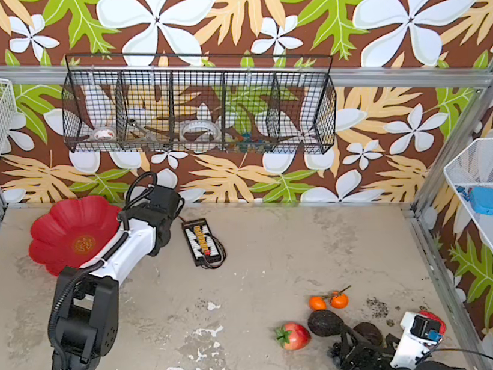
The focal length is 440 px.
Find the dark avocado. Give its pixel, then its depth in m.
(324, 323), 0.943 m
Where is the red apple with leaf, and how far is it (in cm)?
(292, 336), 93.0 cm
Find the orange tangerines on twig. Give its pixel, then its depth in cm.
(338, 299), 101.2 cm
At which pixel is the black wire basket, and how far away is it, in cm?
(238, 104), 99.3 cm
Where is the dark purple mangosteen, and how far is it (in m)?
(368, 330), 0.932 m
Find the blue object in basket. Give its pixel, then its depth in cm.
(486, 200), 87.2 cm
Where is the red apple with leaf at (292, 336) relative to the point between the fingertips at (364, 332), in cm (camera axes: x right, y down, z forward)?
-10.0, 3.4, 13.2
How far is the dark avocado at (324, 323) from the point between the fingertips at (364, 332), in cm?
14.9
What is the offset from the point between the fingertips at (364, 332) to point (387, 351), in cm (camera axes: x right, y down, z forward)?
-0.2, 1.3, -9.3
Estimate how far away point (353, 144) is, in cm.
111.2
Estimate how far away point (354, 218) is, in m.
1.22
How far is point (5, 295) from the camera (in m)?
1.05
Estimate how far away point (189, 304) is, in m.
1.03
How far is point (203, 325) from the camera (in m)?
1.00
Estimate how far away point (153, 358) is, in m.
0.95
